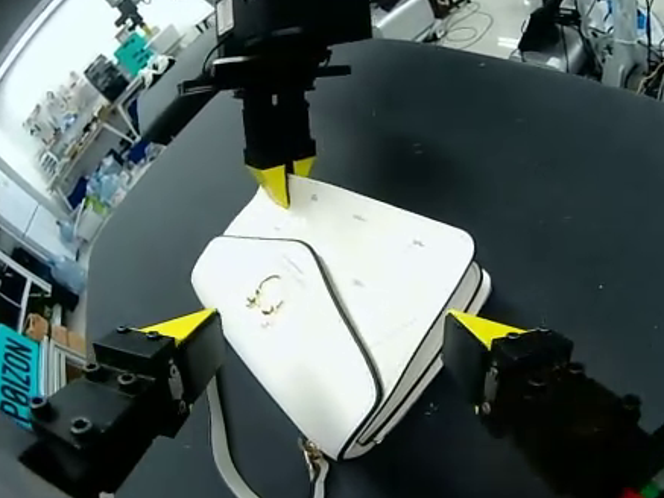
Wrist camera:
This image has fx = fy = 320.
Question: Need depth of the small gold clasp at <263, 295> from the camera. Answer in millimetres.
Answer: 208 mm

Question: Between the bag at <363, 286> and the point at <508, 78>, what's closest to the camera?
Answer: The bag at <363, 286>

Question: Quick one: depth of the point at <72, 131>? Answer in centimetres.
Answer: 321.7 cm

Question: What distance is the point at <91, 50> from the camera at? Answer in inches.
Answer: 109.3 in

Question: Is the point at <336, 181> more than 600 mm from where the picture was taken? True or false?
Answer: False

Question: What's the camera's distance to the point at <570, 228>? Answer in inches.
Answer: 6.6 in

